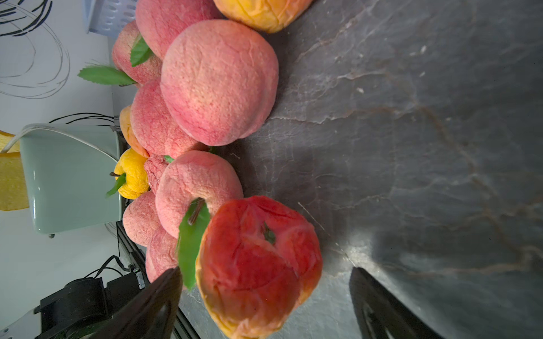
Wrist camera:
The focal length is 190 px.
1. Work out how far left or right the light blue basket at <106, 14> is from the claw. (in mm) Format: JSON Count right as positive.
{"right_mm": -163}
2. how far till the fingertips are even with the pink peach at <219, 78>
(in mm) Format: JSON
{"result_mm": 42}
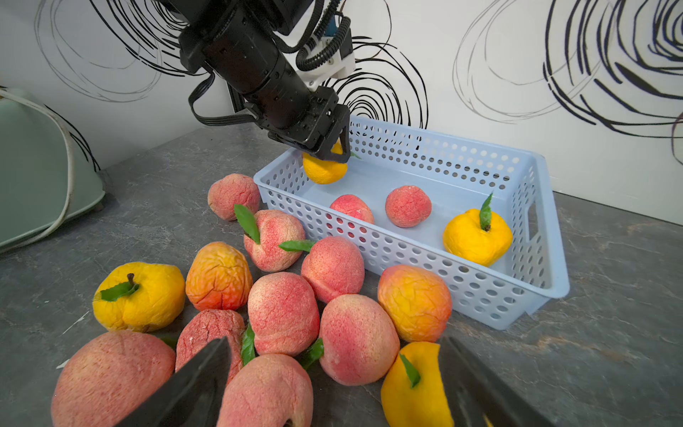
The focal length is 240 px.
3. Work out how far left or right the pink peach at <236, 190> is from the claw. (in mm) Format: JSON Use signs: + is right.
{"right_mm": -143}
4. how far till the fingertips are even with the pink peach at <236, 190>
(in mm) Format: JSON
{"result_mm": 255}
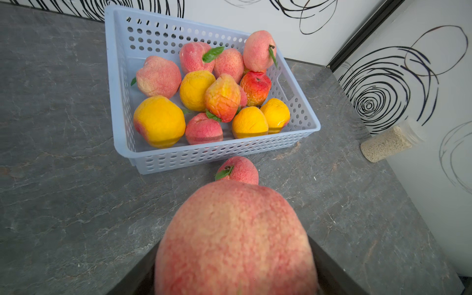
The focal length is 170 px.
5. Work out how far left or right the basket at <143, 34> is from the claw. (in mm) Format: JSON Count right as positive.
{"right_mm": -167}
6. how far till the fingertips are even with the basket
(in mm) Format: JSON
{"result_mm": 298}
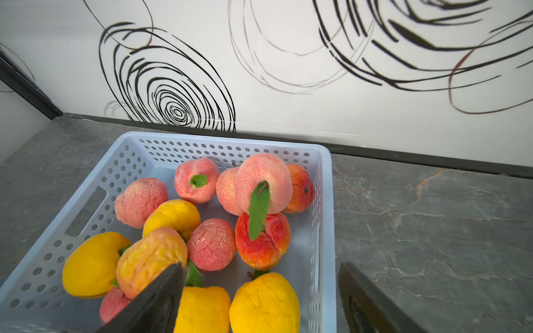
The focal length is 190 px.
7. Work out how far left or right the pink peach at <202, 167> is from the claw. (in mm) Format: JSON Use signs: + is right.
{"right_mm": -88}
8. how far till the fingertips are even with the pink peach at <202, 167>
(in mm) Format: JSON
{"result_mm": 182}
